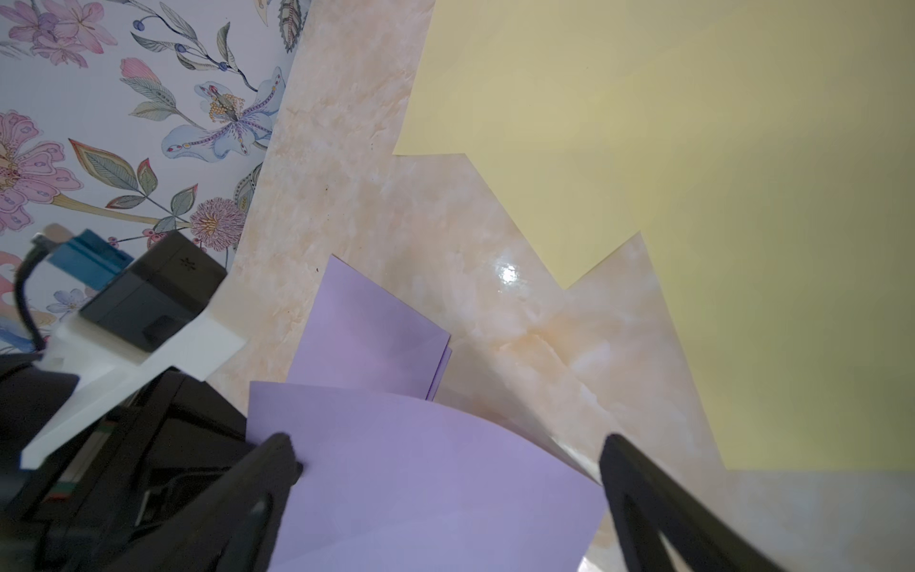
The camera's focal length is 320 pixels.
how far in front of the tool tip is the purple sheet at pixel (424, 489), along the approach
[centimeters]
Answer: The purple sheet at pixel (424, 489) is 5.3 cm ahead.
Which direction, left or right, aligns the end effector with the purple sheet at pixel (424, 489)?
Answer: Left, judging by the image.
